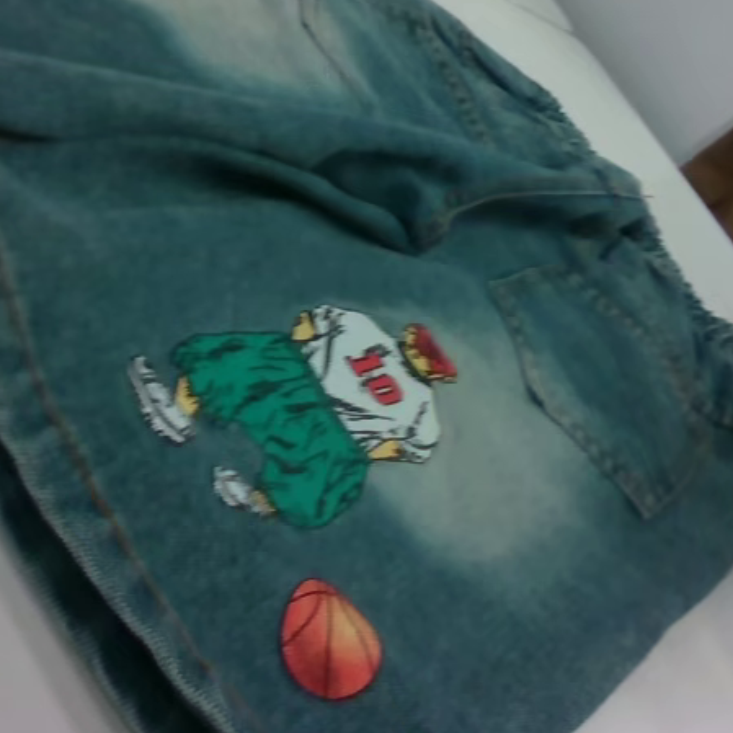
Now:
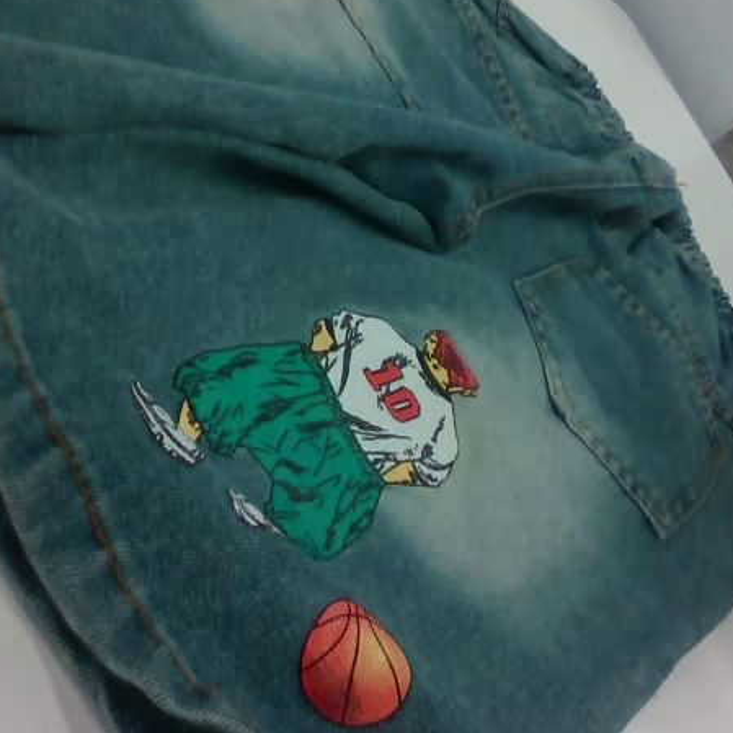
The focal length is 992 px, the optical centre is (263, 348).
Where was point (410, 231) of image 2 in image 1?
[384, 232]
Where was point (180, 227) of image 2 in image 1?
[167, 225]
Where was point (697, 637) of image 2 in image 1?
[684, 608]
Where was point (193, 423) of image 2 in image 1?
[191, 397]
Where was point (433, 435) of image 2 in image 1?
[416, 417]
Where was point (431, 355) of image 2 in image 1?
[411, 345]
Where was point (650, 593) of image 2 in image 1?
[636, 567]
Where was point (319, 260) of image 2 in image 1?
[299, 258]
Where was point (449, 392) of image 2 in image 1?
[430, 379]
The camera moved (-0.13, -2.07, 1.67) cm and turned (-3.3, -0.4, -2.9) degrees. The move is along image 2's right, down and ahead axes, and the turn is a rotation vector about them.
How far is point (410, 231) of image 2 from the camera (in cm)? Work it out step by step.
Same point in image 1: (384, 232)
Lens distortion: small
Corrected for the turn = (384, 232) rotated by (3.3, 0.4, 2.9) degrees = (399, 180)
Disparity in y = 180 - 231 = -51 px
Pixels from centre = 180 - 348 = -168 px
Depth = (focal length * move down - pixels from centre * move ahead) / disparity = (992 * (-2.07) - (-168) * 1.67) / (-51) = (-2053.44 - (-280.56)) / (-51) = -1772.88 / (-51) = 34.8 cm
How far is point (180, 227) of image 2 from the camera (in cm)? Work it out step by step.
Same point in image 1: (167, 225)
Lens distortion: small
Corrected for the turn = (167, 225) rotated by (3.3, 0.4, 2.9) degrees = (181, 162)
Disparity in y = 162 - 227 = -65 px
Pixels from centre = 162 - 348 = -186 px
Depth = (focal length * move down - pixels from centre * move ahead) / disparity = (992 * (-2.07) - (-186) * 1.67) / (-65) = (-2053.44 - (-310.62)) / (-65) = -1742.82 / (-65) = 26.8 cm
